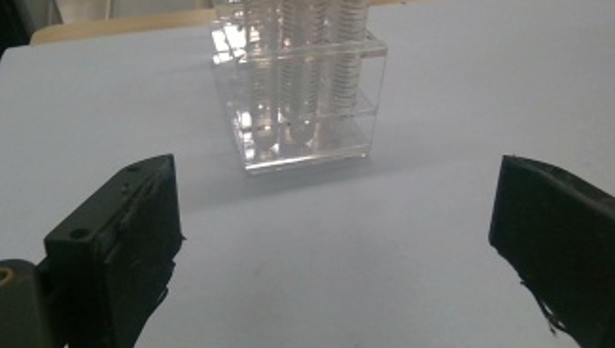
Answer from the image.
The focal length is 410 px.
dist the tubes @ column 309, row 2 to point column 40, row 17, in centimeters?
160.9 centimeters or so.

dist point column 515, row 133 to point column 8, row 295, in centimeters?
29.7 centimeters or so.

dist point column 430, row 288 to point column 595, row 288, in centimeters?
12.0 centimeters or so.

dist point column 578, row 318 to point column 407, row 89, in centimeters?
26.3 centimeters or so.

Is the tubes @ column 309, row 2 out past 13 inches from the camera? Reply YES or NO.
NO

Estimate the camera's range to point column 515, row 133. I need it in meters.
It's about 0.285 meters away.

